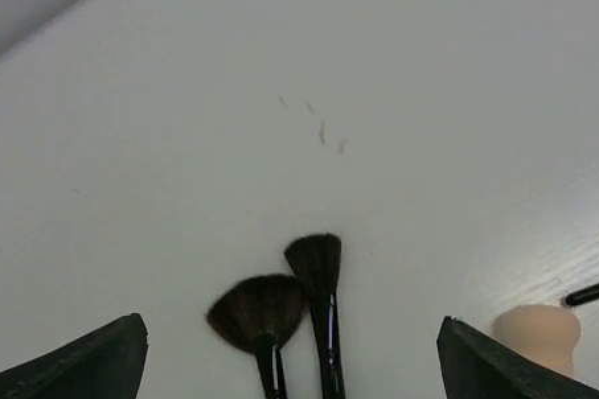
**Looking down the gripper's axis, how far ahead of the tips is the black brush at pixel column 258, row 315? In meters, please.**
0.111 meters

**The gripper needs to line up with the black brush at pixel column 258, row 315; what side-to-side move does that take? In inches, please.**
1.1 inches to the left

